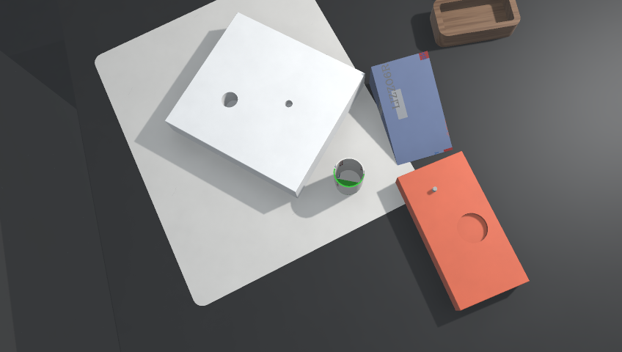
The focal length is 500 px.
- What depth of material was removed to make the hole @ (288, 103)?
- around 1.2cm
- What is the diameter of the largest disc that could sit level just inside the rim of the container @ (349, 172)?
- around 3.8cm
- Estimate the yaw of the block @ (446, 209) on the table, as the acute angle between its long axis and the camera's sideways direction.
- around 68°
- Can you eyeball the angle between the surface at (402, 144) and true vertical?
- around 69°
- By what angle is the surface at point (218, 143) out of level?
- around 0°
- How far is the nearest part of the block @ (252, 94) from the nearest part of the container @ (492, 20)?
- around 13.1cm
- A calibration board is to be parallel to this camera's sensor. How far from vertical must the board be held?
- around 74°
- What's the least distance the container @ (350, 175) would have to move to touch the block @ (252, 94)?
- around 3.1cm
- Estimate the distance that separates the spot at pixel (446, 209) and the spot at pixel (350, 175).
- around 14.1cm
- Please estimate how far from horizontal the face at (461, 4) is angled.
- around 89°
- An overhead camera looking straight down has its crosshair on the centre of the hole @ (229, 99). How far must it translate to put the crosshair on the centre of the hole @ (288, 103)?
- around 8.6cm
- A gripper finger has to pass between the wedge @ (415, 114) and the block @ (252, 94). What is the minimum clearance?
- around 0.8cm
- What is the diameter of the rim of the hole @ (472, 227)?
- around 4.0cm
